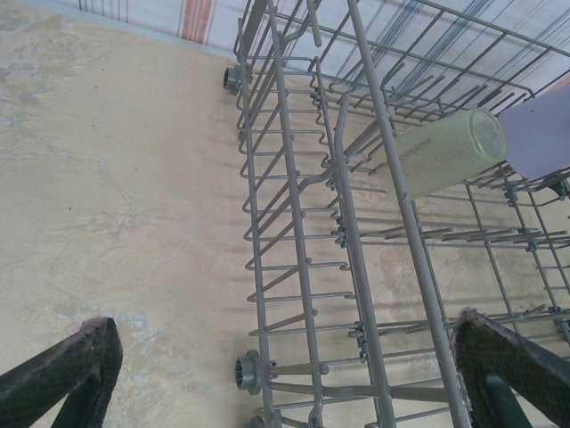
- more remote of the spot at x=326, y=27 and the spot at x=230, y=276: the spot at x=326, y=27
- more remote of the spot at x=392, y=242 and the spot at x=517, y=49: the spot at x=517, y=49
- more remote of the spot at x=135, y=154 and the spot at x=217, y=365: the spot at x=135, y=154
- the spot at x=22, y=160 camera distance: 32.0 cm
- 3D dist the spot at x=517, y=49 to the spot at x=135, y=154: 57.3 cm
